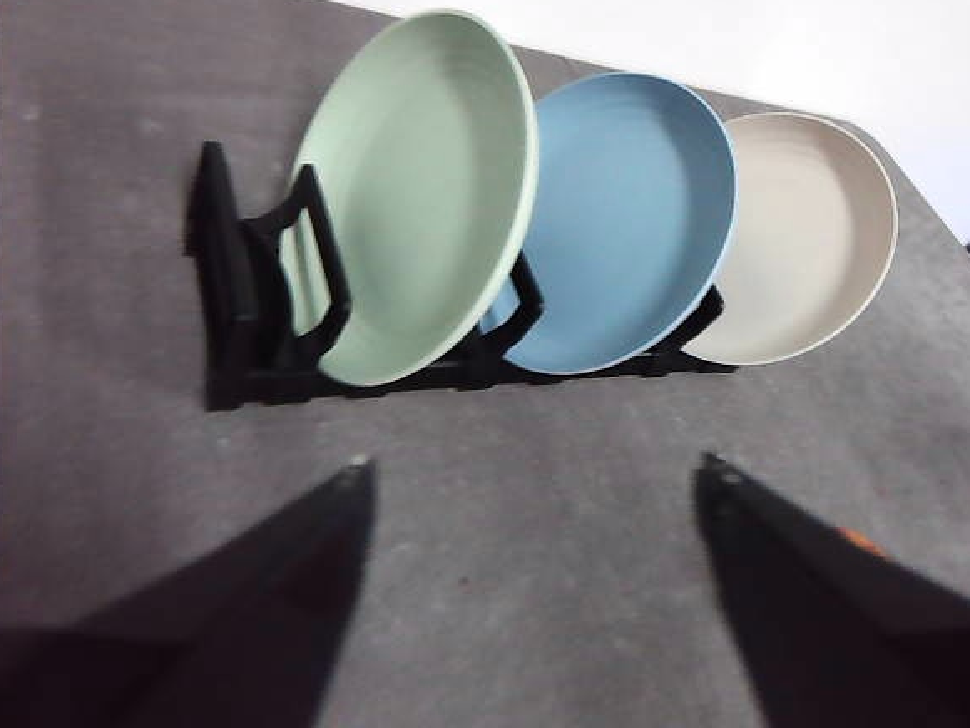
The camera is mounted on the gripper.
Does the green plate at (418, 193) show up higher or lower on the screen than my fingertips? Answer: Higher
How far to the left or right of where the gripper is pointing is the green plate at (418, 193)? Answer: Left by 6.7 cm
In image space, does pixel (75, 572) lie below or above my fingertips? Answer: Below
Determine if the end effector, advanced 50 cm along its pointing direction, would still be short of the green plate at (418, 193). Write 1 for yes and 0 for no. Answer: 0
